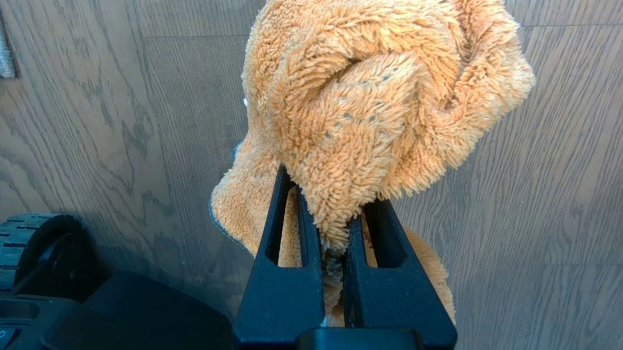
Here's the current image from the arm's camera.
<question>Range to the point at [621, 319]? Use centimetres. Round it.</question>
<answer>Around 55 centimetres.</answer>
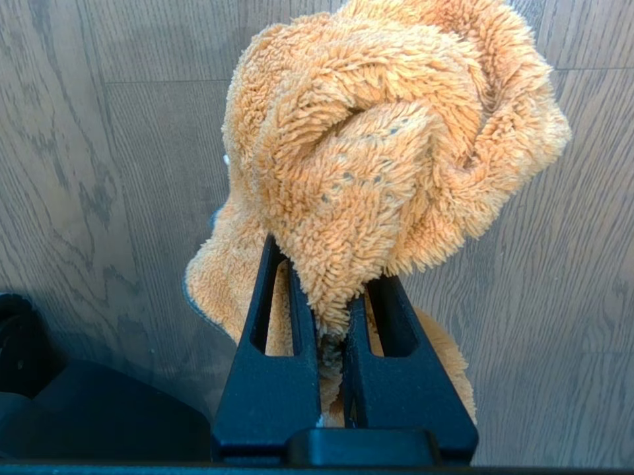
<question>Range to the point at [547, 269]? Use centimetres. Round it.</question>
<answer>Around 48 centimetres.</answer>
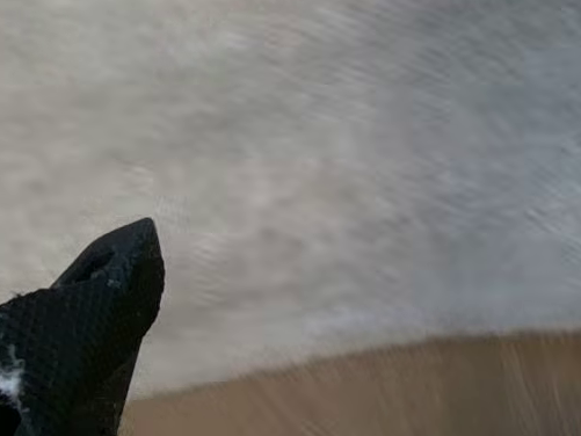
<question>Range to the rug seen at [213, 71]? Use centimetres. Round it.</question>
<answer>Around 33 centimetres.</answer>
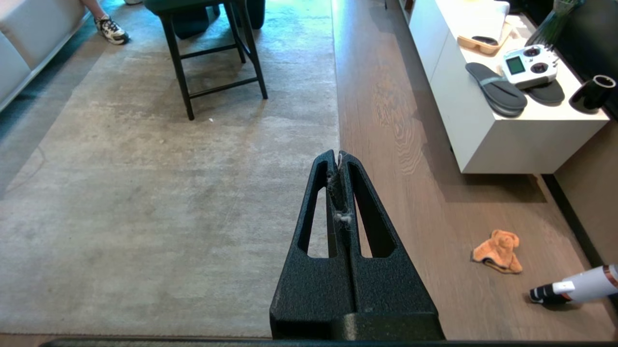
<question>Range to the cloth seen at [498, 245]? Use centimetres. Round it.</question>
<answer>Around 117 centimetres.</answer>
